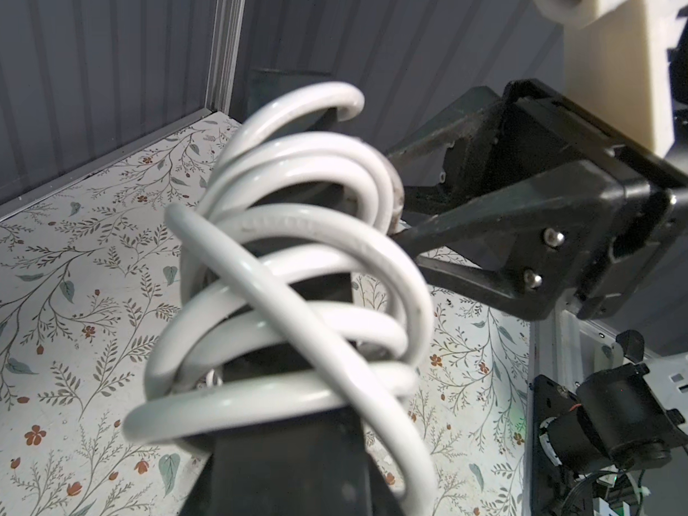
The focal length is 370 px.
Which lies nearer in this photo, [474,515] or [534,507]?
[474,515]

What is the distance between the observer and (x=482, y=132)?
0.190 meters

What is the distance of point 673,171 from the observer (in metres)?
0.146

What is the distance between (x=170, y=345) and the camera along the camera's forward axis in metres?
0.070

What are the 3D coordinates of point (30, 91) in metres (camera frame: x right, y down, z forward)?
(-0.395, -0.197, 0.417)

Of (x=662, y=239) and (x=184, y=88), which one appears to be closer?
(x=662, y=239)

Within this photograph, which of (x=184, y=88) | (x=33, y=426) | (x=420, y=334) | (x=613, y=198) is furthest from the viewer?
(x=184, y=88)

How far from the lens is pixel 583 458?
478 millimetres

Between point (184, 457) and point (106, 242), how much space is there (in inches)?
11.08

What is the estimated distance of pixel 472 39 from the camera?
59.6 cm

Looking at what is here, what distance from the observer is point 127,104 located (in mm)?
576

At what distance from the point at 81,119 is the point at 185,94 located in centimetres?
23.7

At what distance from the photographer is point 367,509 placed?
6.6cm

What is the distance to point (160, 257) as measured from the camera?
475 millimetres

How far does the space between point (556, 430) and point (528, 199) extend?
0.459m

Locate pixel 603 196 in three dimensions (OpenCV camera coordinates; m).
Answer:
(0.087, -0.020, 0.142)

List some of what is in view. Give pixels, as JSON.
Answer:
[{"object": "cord", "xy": [291, 285]}]

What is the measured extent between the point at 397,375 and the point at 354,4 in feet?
2.222
